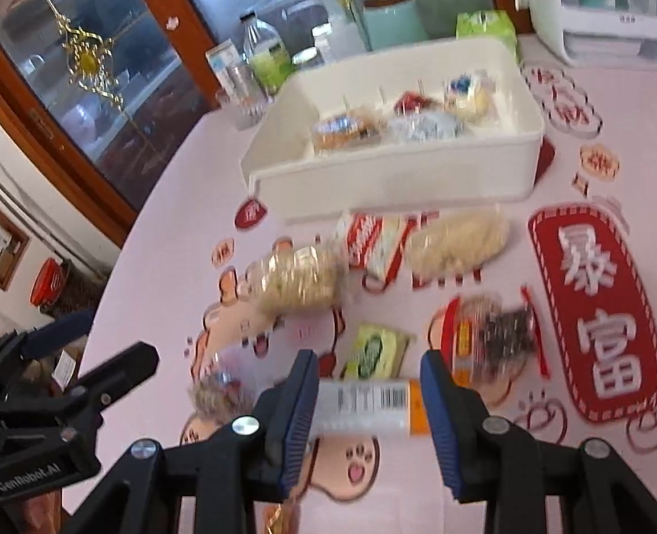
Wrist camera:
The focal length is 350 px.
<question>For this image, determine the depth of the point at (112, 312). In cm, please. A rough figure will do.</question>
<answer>48 cm</answer>
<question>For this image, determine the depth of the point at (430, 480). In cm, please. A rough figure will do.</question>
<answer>21 cm</answer>
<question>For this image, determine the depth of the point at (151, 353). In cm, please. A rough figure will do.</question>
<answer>15 cm</answer>
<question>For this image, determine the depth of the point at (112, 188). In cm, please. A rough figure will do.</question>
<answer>110 cm</answer>
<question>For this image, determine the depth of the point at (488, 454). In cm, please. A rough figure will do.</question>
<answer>7 cm</answer>
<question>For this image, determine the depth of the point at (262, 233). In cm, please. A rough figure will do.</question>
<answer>43 cm</answer>
